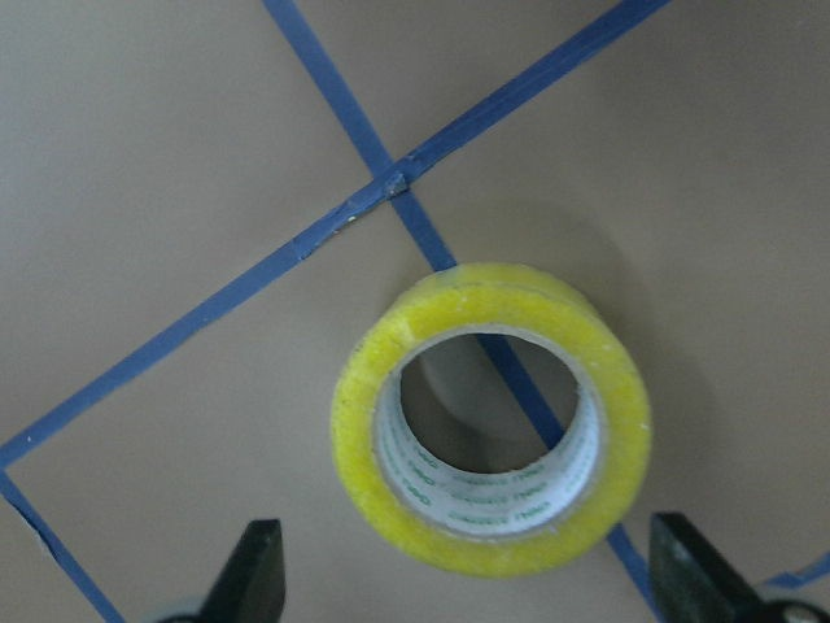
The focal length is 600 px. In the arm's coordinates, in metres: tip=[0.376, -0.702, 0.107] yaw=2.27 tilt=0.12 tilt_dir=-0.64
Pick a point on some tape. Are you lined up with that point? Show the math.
Tape: at (520, 522)
Spot straight below the gripper: (473, 410)
Offset right in the image ≈ 0.019 m
Offset up in the image ≈ -0.032 m
Image right, in the arm's axes = (cos(yaw), sin(yaw)) = (cos(2.27), sin(2.27)) = (-0.644, 0.765)
Image up, in the arm's axes = (-sin(yaw), cos(yaw)) = (-0.765, -0.644)
Move = offset right × image right + offset up × image up = 0.019 × (-0.644, 0.765) + (-0.032) × (-0.765, -0.644) = (0.012, 0.035) m
Goal = tip + move = (0.376, -0.702) + (0.012, 0.035) = (0.388, -0.667) m
Distance to move = √(0.012² + 0.035²) = 0.037 m
Lined up (within 0.02 m)? 0.037 ≥ 0.02, so no
